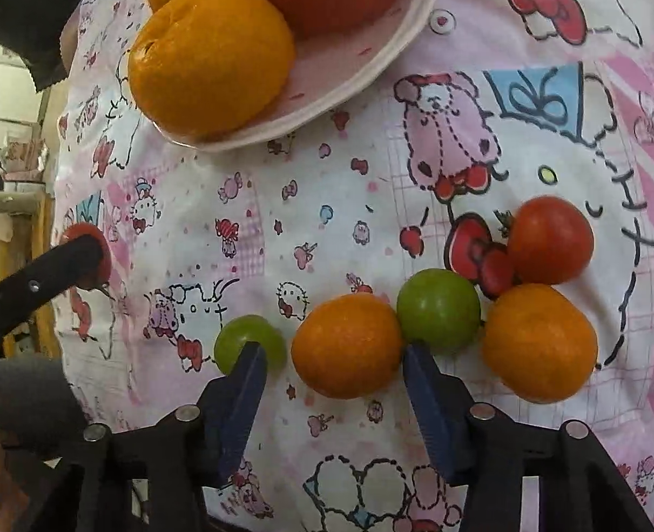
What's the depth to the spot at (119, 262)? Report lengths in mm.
Depth: 214 millimetres.
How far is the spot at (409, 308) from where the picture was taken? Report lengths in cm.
About 12.0 centimetres from the camera.
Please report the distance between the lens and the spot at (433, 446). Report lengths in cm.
Close to 7.8 centimetres.
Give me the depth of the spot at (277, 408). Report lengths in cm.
16.0 centimetres from the camera.
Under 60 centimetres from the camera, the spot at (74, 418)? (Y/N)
Y.
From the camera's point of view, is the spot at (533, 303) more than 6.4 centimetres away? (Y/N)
Y.
